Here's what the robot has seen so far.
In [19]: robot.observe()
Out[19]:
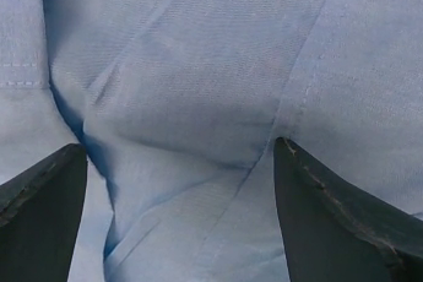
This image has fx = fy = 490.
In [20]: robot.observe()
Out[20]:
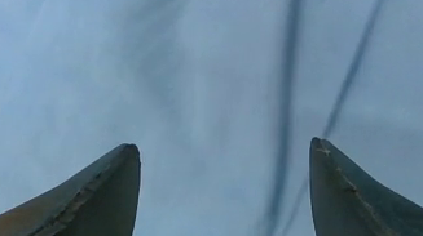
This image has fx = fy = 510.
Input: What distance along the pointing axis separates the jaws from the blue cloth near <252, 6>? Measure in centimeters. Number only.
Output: 10
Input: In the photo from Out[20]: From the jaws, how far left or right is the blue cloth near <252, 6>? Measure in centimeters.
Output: right: 1
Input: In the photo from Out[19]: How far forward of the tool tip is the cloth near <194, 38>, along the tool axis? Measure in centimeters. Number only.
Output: 3
